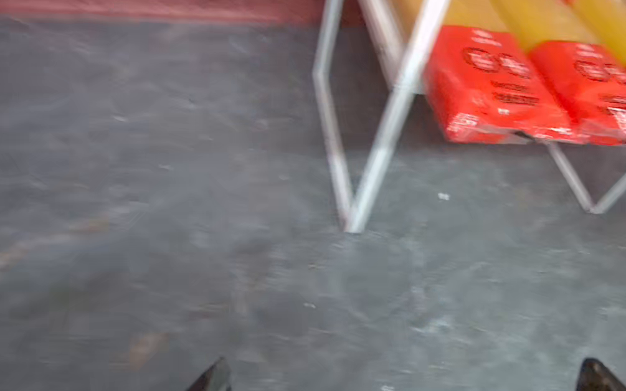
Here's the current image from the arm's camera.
i need the depth for the surface at 590,28
Report lengths in mm. Roughly is fine. Don't use digits.

three hundred millimetres

Estimate depth: the surface at 328,188. Report lengths in mm. Roughly is fine. Don't use digits.

four hundred one millimetres

The surface at 504,322 vs the surface at 306,182: is the first one nearer the camera?

yes

Give me the direct distance from the surface at 328,188 to the surface at 306,182. Report lengths in mm. Roughly is fine. Don't use digits.

twenty-one millimetres

Depth ordering question: the surface at 183,220 in front of the surface at 424,385 relative to the camera?

no

